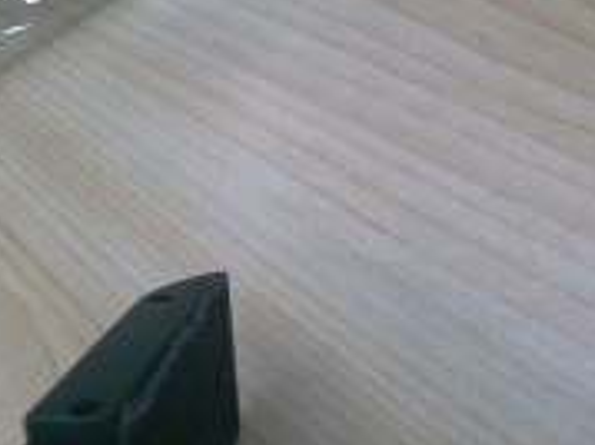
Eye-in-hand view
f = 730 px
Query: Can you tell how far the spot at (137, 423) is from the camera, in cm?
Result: The depth is 6.5 centimetres.
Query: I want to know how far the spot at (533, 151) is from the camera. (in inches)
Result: Close to 5.0 inches.
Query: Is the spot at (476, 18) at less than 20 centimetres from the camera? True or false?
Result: true
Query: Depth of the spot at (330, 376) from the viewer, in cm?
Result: Depth: 11.0 centimetres.
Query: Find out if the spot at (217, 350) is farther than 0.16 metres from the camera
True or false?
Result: false
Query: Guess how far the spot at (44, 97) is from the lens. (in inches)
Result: Roughly 5.9 inches from the viewpoint.
